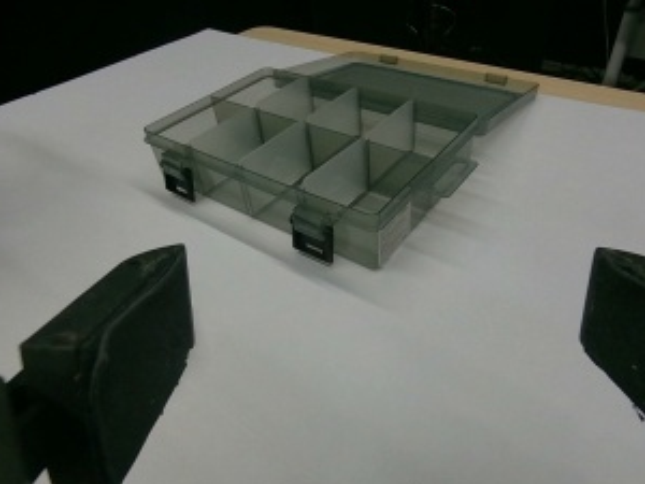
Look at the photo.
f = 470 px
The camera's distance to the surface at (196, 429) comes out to 0.202 m.
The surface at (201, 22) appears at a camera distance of 1.056 m.
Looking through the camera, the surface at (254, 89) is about 0.398 m away.
